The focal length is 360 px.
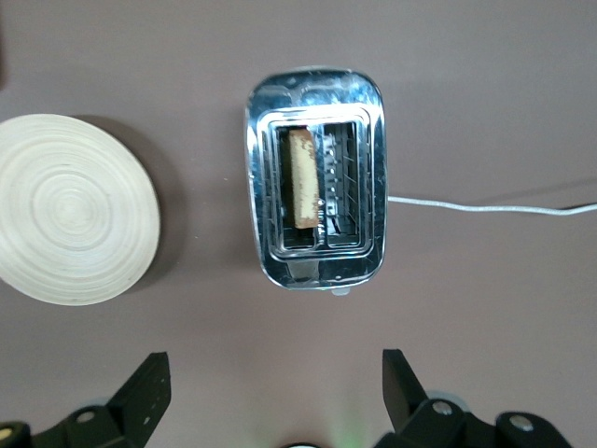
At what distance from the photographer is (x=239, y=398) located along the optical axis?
26.59 inches

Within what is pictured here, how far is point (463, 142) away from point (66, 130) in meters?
0.601

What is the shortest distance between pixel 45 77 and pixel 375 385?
75.2 cm

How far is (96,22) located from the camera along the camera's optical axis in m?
0.525

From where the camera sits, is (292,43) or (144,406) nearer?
(144,406)

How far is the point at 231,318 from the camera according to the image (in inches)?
25.09

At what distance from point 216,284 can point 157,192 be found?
0.182 metres

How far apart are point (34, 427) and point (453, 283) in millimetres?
830

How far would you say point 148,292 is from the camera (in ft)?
2.055

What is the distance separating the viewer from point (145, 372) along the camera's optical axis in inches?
4.99

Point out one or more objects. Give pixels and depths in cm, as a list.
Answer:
- toast (300,176): 36.0 cm
- plate (73,220): 58.3 cm

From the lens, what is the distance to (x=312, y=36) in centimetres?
52.8

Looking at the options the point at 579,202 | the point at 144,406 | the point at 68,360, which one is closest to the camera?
the point at 144,406

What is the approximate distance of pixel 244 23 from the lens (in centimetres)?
52.4

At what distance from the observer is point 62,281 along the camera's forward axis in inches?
23.23

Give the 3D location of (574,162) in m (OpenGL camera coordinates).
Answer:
(0.438, 0.100, -0.572)

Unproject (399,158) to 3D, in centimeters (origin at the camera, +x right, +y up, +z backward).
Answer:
(15.7, 10.6, -57.0)

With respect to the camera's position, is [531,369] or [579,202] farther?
[531,369]
